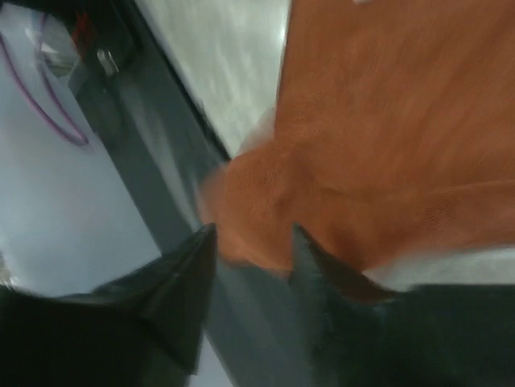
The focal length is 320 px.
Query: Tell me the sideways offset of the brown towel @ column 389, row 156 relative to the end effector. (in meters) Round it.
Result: right 0.09
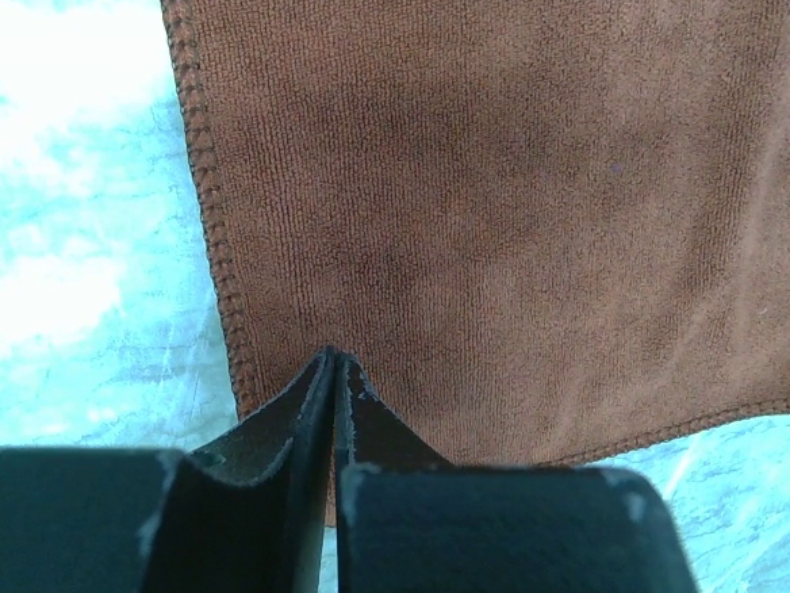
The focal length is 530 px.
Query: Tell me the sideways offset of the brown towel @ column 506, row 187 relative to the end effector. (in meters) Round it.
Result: right 0.05
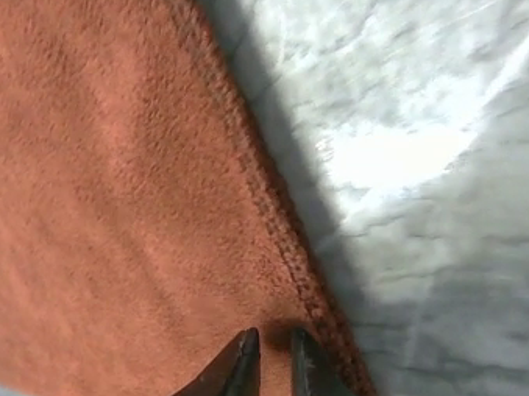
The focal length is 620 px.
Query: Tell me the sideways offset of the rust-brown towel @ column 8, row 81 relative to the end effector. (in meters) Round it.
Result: left 0.08
